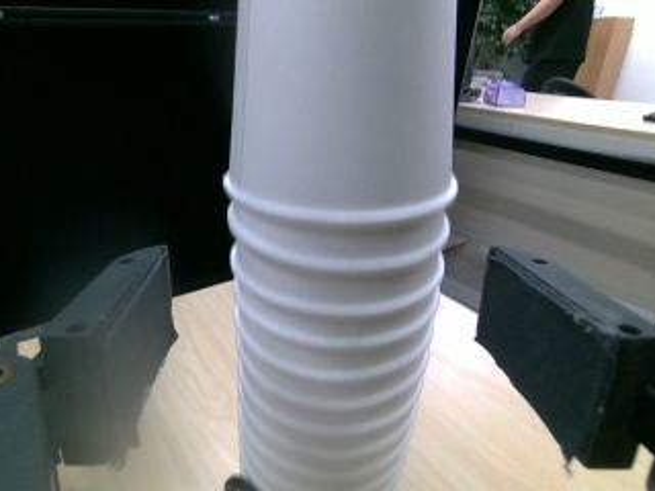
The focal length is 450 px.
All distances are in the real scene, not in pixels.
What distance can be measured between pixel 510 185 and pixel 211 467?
1.45m

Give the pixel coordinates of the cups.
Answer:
[340, 254]

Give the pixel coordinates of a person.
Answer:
[559,39]

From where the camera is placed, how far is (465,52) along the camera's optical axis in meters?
1.27

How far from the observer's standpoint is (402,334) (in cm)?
16.8

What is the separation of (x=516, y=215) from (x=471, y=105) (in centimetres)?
41.6

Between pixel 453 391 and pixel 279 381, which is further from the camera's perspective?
pixel 453 391

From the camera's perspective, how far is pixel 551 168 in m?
1.45

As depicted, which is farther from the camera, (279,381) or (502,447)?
(502,447)

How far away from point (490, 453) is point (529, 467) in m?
0.03

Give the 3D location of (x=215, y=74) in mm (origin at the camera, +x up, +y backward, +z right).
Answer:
(443, -1126, -290)

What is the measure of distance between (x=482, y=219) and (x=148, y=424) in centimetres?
149.8

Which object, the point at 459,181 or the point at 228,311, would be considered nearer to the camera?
the point at 228,311

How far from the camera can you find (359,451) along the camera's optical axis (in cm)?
18.5

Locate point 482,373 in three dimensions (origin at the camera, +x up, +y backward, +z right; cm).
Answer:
(-13.7, -49.2, 16.4)

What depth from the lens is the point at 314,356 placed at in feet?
0.54

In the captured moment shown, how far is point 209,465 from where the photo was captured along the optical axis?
14.54 inches

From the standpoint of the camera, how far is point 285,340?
0.17 meters

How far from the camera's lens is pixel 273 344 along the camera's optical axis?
16.9 centimetres
